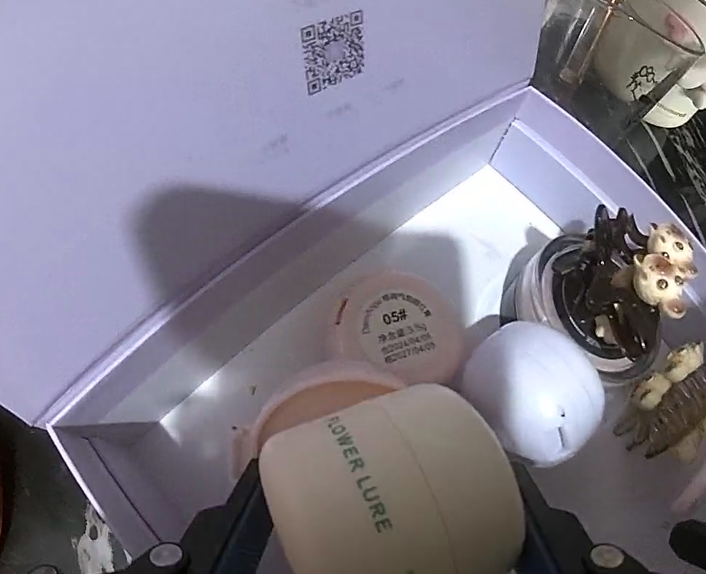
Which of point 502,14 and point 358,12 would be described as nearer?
point 358,12

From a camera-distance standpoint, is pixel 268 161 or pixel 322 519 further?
pixel 268 161

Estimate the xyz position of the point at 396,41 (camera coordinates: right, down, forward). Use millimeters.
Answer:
(10, -64, 103)

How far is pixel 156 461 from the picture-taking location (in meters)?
0.132

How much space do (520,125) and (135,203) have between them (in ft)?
0.528

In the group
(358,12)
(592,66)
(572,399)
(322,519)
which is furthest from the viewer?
(592,66)

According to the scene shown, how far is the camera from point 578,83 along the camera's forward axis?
17.0cm

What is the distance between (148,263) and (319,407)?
61 mm

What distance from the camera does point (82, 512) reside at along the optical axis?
0.413ft

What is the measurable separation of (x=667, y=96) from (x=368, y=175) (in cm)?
24.7

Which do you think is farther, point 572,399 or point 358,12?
point 572,399

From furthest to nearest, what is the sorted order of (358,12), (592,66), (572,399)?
(592,66) → (572,399) → (358,12)

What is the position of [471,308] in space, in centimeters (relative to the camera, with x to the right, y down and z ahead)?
(4.6, 0.8, 17.2)

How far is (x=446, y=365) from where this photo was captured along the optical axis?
13.9 centimetres

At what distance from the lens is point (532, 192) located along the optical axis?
0.647 feet

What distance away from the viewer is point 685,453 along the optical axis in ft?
0.411

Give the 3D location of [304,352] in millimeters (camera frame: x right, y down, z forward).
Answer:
(-17, 23, 157)

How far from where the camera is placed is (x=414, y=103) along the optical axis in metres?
0.125

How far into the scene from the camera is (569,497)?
0.143 metres

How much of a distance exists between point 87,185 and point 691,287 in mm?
209

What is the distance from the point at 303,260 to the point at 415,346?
4.5cm

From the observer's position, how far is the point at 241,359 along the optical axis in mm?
154

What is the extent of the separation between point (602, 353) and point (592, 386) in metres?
0.026
